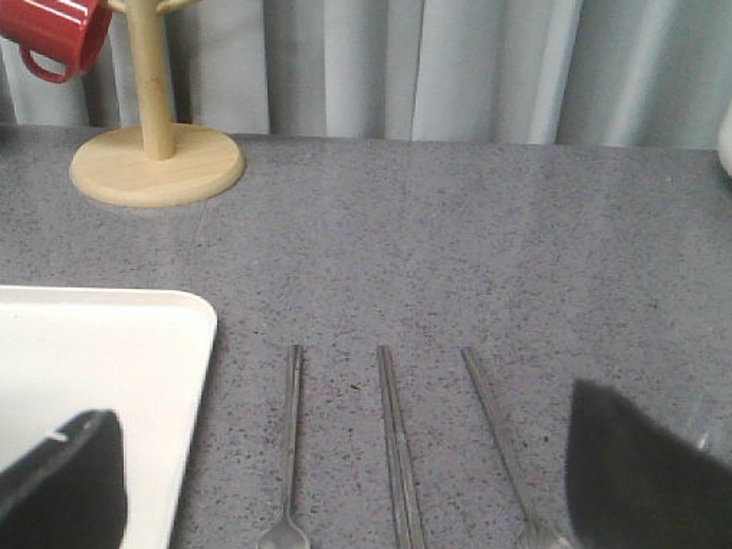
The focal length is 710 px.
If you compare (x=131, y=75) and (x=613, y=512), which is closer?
(x=613, y=512)

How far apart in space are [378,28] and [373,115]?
3.38 inches

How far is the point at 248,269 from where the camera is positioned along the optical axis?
51.2 cm

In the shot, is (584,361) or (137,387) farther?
(584,361)

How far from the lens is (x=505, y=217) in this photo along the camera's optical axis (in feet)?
1.96

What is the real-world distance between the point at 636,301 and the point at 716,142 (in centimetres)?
30.7

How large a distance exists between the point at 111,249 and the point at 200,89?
23.4 cm

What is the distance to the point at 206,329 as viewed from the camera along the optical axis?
446 mm

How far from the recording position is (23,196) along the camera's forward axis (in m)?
0.58

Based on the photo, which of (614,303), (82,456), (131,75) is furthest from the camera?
(131,75)

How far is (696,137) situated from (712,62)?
0.247 feet

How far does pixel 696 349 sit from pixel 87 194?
47.4 centimetres

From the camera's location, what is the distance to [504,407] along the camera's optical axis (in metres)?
0.41

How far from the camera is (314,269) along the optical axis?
1.696ft

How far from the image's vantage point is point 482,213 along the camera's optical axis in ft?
1.96

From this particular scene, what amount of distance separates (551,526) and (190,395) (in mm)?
203

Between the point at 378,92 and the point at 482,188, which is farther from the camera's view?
the point at 378,92

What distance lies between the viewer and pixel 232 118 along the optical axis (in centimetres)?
70.0

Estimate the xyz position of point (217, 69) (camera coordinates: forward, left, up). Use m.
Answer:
(0.672, 0.142, 0.196)

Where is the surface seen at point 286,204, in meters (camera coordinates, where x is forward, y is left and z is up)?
(0.594, 0.067, 0.059)

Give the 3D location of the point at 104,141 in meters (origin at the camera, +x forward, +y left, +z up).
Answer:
(0.643, 0.241, 0.122)

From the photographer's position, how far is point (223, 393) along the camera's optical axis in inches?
16.11

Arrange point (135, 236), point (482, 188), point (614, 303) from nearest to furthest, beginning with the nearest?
point (614, 303)
point (135, 236)
point (482, 188)
